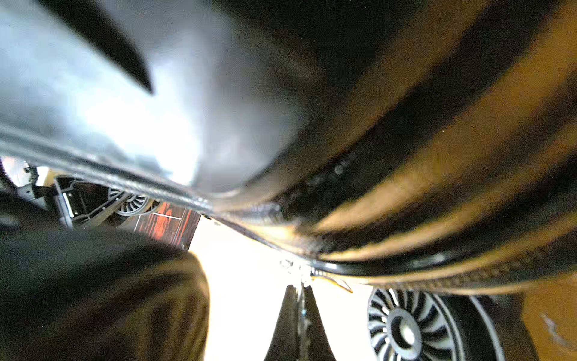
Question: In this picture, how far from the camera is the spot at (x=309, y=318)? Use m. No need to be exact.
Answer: approximately 0.07 m

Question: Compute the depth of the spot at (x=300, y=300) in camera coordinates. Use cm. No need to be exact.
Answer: approximately 8 cm

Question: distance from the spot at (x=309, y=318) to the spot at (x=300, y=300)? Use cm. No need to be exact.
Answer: approximately 1 cm

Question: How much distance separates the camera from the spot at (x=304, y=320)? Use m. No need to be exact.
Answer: approximately 0.07 m

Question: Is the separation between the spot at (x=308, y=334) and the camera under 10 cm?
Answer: yes

